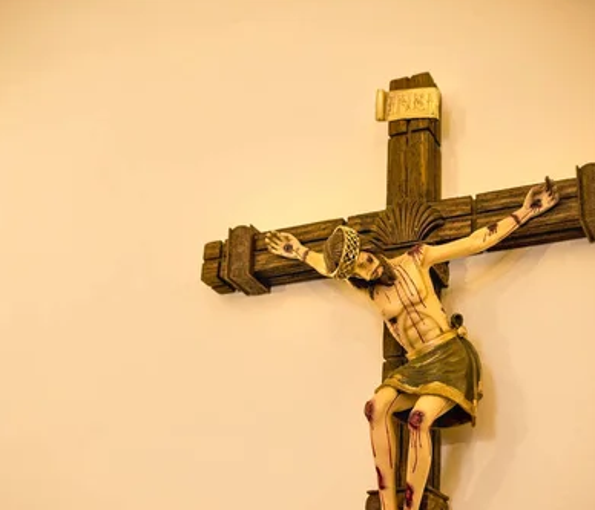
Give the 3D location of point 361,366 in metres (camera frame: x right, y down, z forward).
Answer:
(0.18, 0.32, 3.26)

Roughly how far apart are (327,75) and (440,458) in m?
1.43

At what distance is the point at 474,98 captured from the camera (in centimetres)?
354

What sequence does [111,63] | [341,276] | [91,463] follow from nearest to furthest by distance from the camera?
[341,276]
[91,463]
[111,63]

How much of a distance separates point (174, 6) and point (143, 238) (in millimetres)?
1010

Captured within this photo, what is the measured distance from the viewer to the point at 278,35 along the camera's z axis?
4.01m

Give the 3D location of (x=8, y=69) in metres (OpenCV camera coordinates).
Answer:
(-1.16, -0.75, 4.56)

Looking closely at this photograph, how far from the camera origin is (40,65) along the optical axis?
4483mm

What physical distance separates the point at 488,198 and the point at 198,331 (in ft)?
3.32

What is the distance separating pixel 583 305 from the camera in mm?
3057

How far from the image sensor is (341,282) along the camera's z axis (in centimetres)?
340

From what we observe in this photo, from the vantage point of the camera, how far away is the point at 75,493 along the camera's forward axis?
351 cm

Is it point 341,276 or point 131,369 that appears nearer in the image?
point 341,276

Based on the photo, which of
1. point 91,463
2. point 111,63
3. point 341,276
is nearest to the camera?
point 341,276

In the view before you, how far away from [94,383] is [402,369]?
3.88ft

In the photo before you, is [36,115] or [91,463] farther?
[36,115]

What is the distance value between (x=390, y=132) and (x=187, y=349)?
92cm

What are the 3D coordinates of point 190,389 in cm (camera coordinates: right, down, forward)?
(-33, 42, 349)

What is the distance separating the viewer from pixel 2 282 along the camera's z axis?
4035mm

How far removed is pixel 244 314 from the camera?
3.51 meters

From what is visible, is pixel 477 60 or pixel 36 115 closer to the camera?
pixel 477 60

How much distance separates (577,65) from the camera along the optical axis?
3.46 m

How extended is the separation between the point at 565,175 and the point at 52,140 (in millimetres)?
1945
